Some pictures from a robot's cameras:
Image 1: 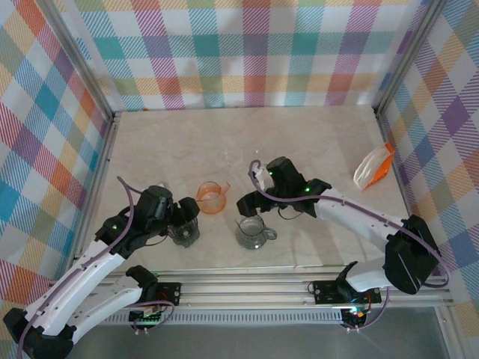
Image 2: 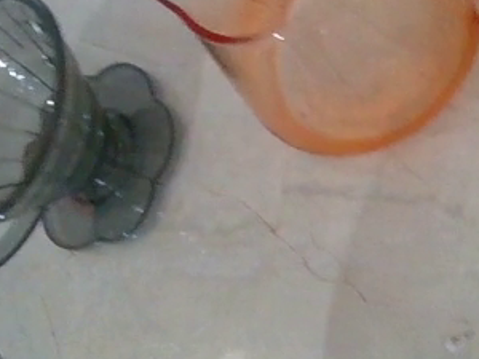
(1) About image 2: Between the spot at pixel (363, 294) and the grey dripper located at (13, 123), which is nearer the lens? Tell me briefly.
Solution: The spot at pixel (363, 294) is closest.
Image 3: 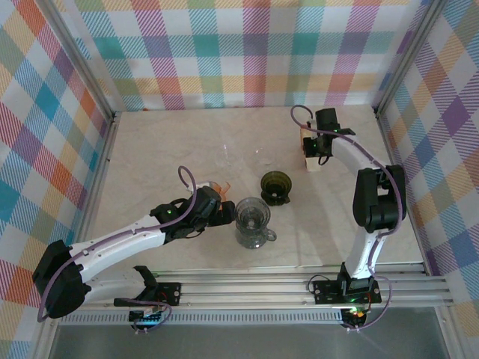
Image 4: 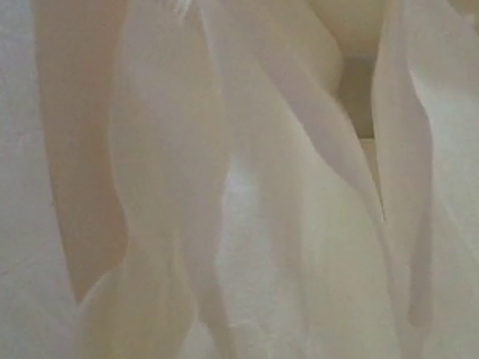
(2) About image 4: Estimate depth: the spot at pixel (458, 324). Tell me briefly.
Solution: Somewhere near 165 mm.
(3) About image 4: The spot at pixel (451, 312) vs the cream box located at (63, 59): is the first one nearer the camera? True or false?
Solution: true
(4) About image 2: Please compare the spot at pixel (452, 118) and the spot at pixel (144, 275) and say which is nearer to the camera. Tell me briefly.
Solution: The spot at pixel (452, 118) is in front.
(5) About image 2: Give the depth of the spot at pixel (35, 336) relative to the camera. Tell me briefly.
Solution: The depth is 330 mm.
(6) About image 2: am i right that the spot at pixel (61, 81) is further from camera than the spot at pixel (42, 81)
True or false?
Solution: false
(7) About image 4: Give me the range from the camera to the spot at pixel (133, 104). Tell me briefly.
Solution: Close to 185 mm.
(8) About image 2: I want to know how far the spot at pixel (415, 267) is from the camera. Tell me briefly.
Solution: About 233 mm from the camera.
